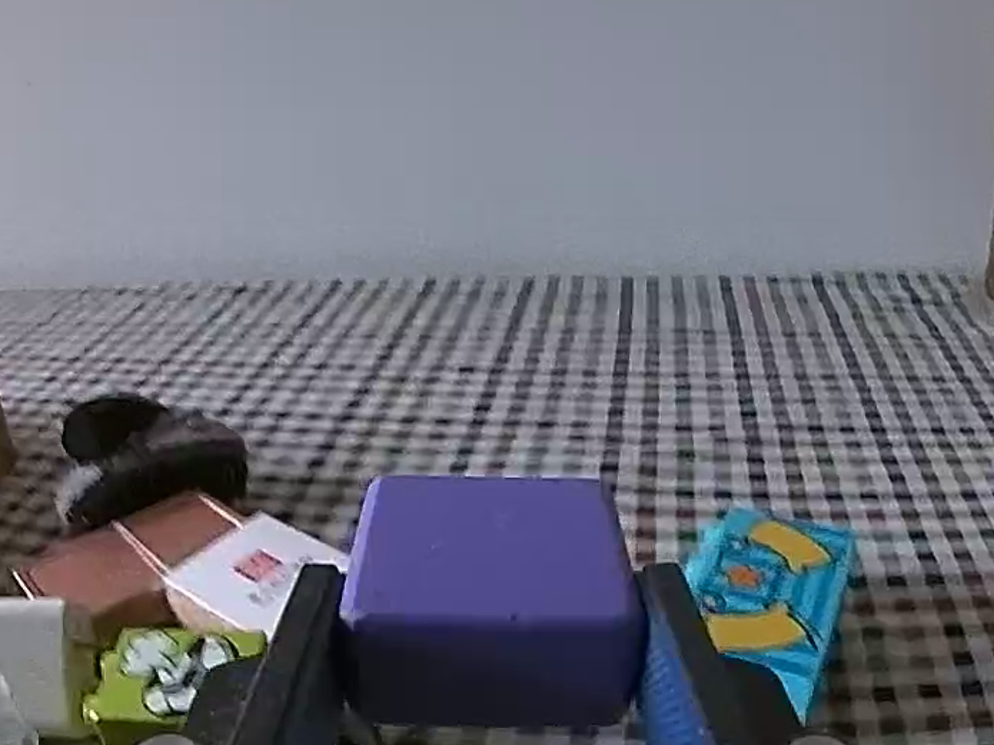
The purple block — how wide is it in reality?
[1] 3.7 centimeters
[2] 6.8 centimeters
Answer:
[1]
